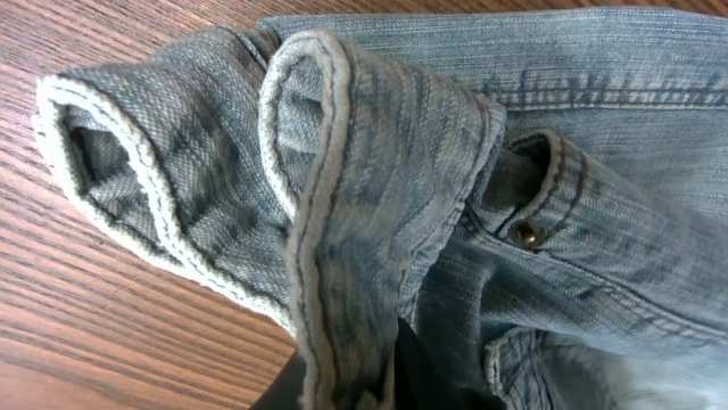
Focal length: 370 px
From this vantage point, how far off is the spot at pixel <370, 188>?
7.8 centimetres
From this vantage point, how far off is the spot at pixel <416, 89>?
8.2 centimetres
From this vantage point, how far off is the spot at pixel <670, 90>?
12.0 centimetres
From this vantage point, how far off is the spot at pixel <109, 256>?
14.0 centimetres
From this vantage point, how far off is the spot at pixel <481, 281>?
12.7 centimetres
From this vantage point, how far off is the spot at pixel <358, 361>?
7.2 centimetres
